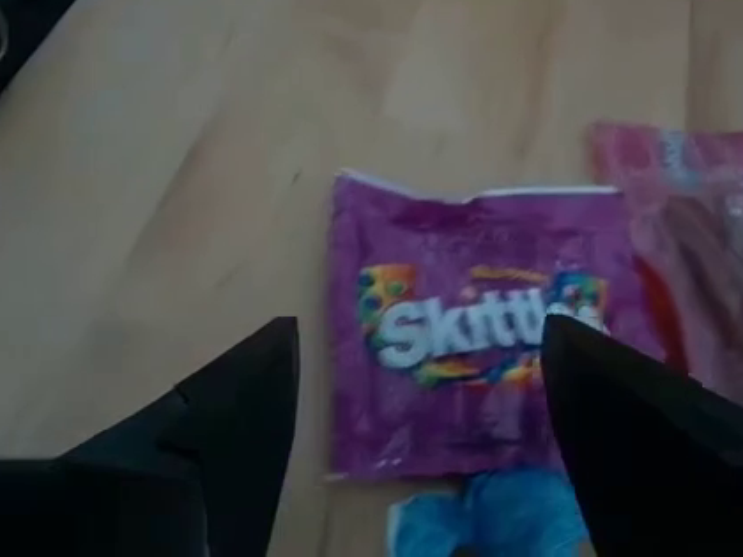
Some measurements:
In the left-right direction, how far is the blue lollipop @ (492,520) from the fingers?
It comes to 1.7cm to the right.

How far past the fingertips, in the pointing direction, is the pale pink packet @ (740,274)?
Roughly 4.6cm.

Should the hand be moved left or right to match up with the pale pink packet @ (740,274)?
The answer is right.

